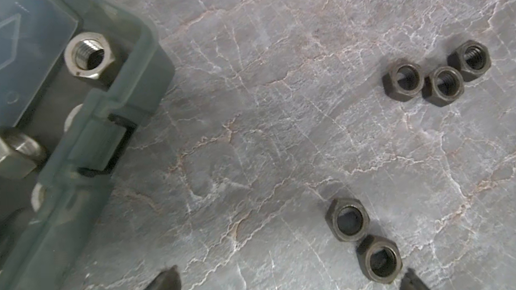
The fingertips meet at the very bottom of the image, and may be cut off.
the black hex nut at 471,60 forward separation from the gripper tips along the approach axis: 11.4 centimeters.
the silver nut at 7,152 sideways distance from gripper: 12.8 centimeters left.
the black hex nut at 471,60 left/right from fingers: 11.9 centimeters right.
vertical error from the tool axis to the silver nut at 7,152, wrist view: 2.0 centimeters up.
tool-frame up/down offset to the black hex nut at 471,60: 4.2 centimeters up.
